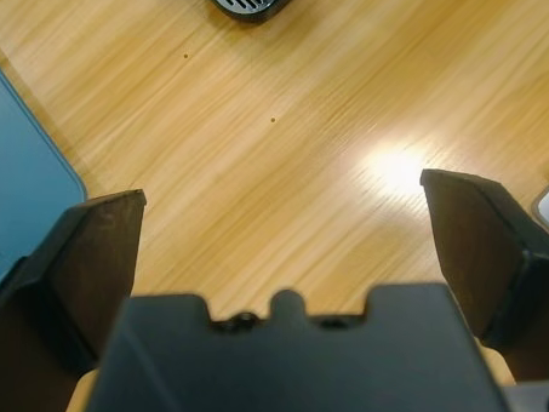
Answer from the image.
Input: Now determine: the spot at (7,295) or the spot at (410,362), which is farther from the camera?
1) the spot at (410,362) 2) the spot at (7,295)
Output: 2
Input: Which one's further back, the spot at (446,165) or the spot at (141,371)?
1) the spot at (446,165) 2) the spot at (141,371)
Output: 1
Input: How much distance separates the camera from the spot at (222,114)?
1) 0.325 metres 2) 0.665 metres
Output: 1
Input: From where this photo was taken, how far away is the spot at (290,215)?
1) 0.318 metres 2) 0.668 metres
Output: 1
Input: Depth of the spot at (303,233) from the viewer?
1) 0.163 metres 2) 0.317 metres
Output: 2
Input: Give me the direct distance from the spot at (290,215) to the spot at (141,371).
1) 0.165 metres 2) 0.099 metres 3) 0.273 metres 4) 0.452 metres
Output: 3
